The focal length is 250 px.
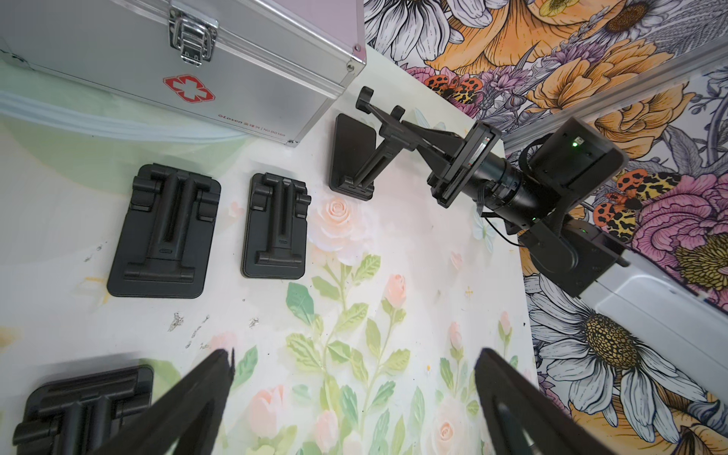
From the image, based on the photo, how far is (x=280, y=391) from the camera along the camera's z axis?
0.279 meters

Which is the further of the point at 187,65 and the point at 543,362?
the point at 543,362

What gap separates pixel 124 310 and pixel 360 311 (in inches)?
10.00

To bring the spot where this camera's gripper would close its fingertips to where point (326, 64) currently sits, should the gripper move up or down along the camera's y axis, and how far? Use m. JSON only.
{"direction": "up", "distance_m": 0.177}

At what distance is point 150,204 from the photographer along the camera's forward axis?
0.233 meters

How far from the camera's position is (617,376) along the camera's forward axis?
0.557 meters

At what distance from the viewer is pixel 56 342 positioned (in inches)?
7.71

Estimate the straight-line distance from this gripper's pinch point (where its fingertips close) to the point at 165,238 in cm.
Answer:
21.9

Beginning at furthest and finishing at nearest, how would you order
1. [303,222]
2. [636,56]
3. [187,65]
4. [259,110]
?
[636,56], [303,222], [259,110], [187,65]

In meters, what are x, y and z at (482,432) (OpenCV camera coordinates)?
(0.225, 0.353, 0.453)

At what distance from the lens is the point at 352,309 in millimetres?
354

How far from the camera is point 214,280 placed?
0.873 feet

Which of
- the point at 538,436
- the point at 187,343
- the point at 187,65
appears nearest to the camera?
the point at 538,436

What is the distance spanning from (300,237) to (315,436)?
0.701 ft

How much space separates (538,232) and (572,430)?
0.273 meters

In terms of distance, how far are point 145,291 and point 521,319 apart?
0.726 metres

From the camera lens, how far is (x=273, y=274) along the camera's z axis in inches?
11.31

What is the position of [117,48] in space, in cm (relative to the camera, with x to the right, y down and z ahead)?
(-18.5, -12.4, 19.7)

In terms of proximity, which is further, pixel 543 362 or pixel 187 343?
pixel 543 362

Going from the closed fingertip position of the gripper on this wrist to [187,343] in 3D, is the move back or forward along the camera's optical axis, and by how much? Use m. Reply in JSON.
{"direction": "forward", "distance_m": 0.146}

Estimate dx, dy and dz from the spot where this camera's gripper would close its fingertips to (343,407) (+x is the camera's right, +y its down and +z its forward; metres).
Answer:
(-0.016, 0.167, 0.221)

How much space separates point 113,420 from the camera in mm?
189

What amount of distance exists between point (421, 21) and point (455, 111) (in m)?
0.230

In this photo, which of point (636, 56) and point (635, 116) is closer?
point (636, 56)

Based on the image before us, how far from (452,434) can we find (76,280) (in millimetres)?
515

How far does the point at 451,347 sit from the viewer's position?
0.452 metres

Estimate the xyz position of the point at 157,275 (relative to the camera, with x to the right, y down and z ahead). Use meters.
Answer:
(-0.169, 0.044, 0.217)
